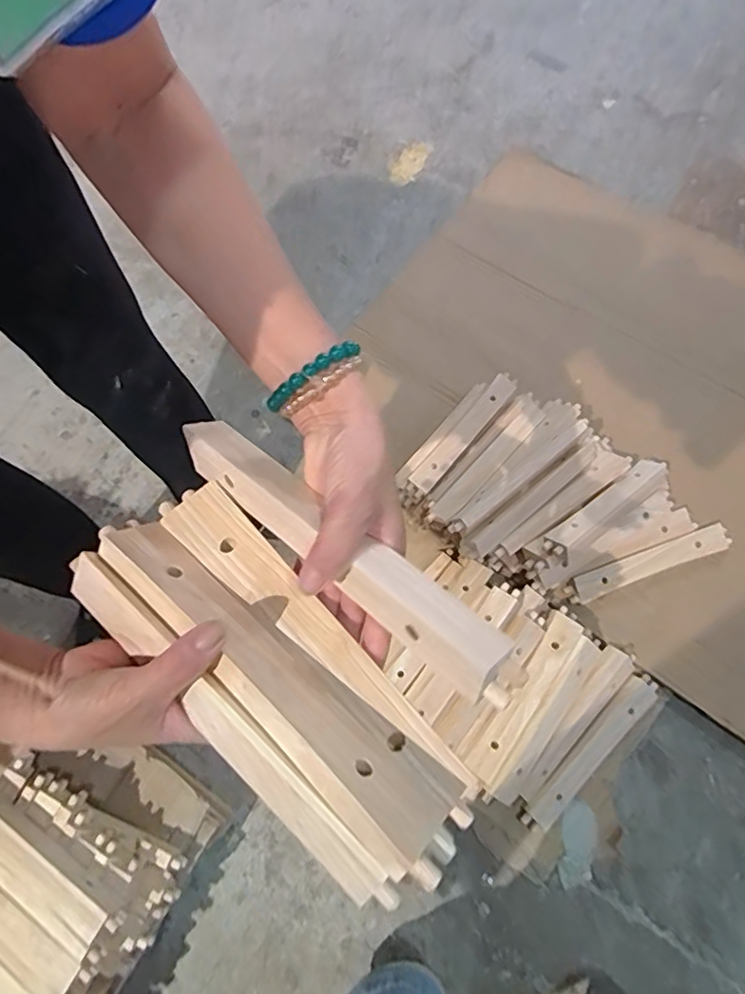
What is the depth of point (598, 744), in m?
0.786
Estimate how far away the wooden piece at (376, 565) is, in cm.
33.6
